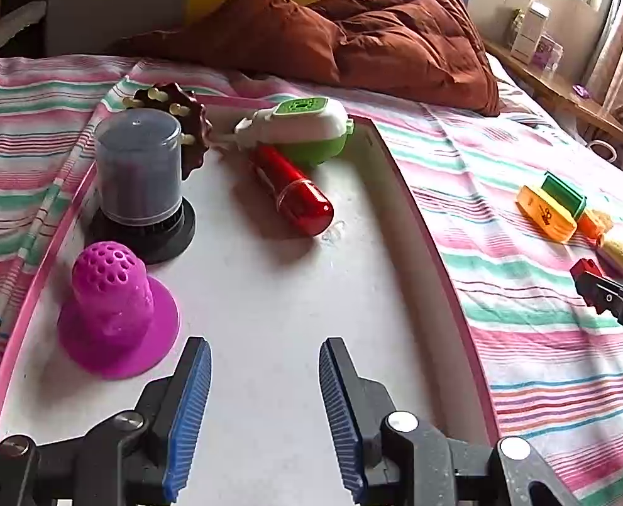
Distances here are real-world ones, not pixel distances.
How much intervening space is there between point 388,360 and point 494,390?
6.7 cm

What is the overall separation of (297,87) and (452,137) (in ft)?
0.599

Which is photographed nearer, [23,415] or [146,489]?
[146,489]

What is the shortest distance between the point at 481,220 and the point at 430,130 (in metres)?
0.151

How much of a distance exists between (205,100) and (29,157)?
0.144 m

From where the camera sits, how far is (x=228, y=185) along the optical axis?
244 mm

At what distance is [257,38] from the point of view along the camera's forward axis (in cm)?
36.2

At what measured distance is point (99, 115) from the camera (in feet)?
0.877

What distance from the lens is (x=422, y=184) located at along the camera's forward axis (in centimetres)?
31.9

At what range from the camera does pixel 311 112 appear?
240 millimetres

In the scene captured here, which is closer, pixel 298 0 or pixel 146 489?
pixel 146 489

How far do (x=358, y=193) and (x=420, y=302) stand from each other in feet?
0.320

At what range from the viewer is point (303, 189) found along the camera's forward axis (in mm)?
219

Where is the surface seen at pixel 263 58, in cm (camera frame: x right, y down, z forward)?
(-4.8, -21.0, 37.8)

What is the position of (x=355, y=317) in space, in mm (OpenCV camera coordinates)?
(23, 32, 195)

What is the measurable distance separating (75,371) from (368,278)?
6.16 inches

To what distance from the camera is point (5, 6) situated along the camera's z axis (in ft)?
2.123

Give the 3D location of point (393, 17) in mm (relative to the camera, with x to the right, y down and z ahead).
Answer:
(139, -363, 517)

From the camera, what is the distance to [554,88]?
88.8cm

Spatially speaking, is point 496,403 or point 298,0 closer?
point 496,403

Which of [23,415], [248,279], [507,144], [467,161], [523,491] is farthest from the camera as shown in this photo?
[507,144]

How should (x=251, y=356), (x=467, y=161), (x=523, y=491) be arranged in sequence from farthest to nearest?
1. (x=467, y=161)
2. (x=251, y=356)
3. (x=523, y=491)

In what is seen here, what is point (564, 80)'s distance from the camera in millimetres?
1161
